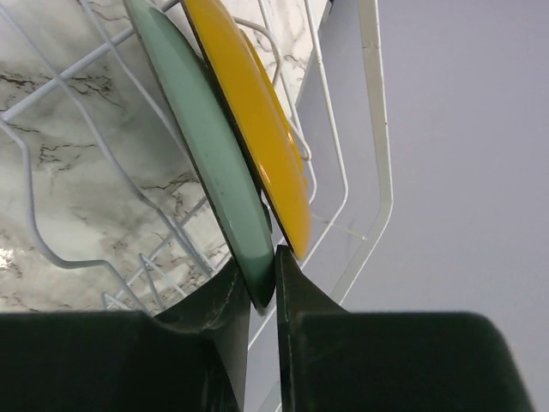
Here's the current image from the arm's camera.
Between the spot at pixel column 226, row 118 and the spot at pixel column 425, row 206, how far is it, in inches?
About 9.6 in.
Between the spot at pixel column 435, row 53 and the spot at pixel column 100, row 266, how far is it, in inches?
About 12.9 in.
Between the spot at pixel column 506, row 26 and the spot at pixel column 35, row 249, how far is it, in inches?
About 14.9 in.
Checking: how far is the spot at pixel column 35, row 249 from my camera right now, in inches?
Approximately 7.2 in.
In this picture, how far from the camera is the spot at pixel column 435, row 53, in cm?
Roughly 30.6 cm.
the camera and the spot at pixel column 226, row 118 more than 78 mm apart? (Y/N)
Y.
